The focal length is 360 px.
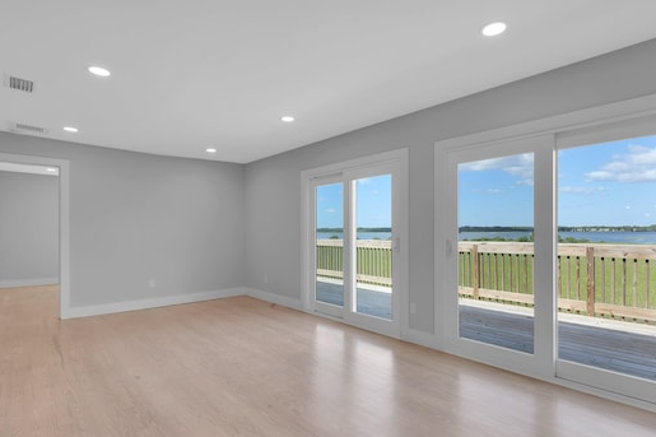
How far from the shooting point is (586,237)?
109 inches

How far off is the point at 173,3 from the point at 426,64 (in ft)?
5.69

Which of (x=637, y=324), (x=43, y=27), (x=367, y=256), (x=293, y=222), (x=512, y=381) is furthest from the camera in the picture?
(x=293, y=222)

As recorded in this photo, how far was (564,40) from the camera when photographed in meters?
2.39

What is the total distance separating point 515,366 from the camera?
116 inches

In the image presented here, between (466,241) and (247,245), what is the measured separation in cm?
435

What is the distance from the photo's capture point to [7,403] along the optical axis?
2.53 m

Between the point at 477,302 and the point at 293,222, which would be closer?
the point at 477,302

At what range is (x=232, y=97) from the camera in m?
3.48

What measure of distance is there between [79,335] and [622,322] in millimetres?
5805

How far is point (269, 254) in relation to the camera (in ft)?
20.0

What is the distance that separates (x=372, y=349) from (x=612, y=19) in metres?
3.14

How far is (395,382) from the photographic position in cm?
276

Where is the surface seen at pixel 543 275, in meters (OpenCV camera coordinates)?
(1.72, 0.46, 2.79)

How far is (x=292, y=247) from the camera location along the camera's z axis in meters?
5.58

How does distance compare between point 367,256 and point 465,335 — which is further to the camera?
point 367,256

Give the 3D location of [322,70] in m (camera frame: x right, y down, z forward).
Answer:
(-0.03, -1.15, 2.90)

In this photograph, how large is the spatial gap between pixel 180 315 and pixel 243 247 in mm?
1886

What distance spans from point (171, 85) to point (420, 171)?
248 centimetres

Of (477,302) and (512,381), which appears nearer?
(512,381)

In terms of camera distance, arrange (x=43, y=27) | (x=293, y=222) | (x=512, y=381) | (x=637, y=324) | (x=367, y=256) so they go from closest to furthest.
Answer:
(x=43, y=27) < (x=512, y=381) < (x=637, y=324) < (x=367, y=256) < (x=293, y=222)

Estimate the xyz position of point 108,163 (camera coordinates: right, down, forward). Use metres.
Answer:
(-3.23, -0.79, 5.49)

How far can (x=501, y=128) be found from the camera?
3.12m
